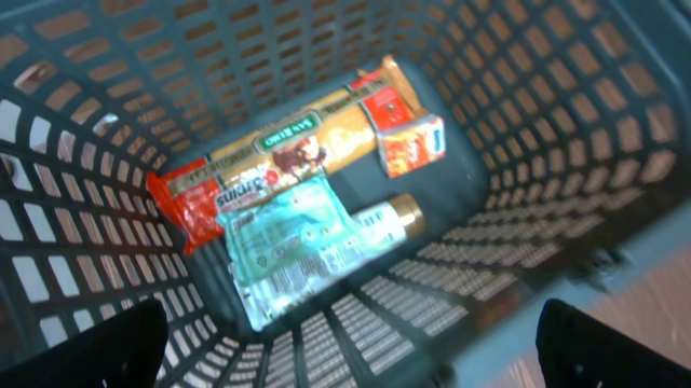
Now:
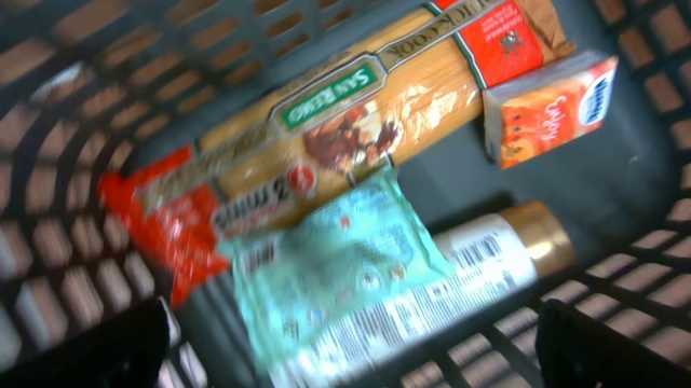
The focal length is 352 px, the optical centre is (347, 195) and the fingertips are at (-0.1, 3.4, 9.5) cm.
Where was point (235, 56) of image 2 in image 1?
[236, 109]
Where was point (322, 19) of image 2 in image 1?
[286, 91]
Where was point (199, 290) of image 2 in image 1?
[199, 254]
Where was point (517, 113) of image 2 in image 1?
[393, 144]
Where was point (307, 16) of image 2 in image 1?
[278, 89]
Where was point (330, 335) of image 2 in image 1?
[285, 273]
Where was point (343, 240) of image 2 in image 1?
[294, 211]
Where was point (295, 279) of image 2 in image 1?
[265, 232]
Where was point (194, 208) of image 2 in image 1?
[204, 193]
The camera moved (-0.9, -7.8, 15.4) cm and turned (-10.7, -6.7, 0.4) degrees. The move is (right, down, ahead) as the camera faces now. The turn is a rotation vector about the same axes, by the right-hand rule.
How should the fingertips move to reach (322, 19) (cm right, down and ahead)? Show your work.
Match in image 1: (286, 91)
Lens distortion: small
Without the rotation = (286, 91) rotated by (10.7, 6.7, -0.4) degrees = (324, 17)
Parallax in x = 324 - 322 = 2 px, too small to triangulate
Depth ≈ 21.4 cm
Right of the camera = (x - centre x) * depth / focal length = (322 - 347) * 21.4 / 352 = -1.5 cm
Down from the camera = (y - centre y) * depth / focal length = (19 - 195) * 21.4 / 352 = -10.7 cm
Offset = (right, down, depth) - fingertips = (-1.5, -10.7, 21.4) - (-0.1, 3.4, 9.5) = (-1.4, -14.1, 11.9) cm
If I closed now, would that point be between the fingertips? no
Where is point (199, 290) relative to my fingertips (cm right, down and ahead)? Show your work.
Match in image 1: (199, 254)
Lens distortion: small
Without the rotation = (199, 254) rotated by (10.7, 6.7, -0.4) degrees = (247, 187)
Parallax in y = 187 - 290 = -103 px
Pixels from centre = 187 - 195 = -8 px
Depth = (focal length * move down - pixels from centre * move ahead) / parallax = (352 * (-7.8) - (-8) * 15.4) / (-103) = (-2745.6 - (-123.2)) / (-103) = -2622.4 / (-103) = 25.5 cm
Right of the camera = (x - centre x) * depth / focal length = (199 - 347) * 25.5 / 352 = -10.7 cm
Down from the camera = (y - centre y) * depth / focal length = (290 - 195) * 25.5 / 352 = 6.9 cm
Offset = (right, down, depth) - fingertips = (-10.7, 6.9, 25.5) - (-0.1, 3.4, 9.5) = (-10.6, 3.5, 16.0) cm
If I closed now, would that point be between the fingertips? no
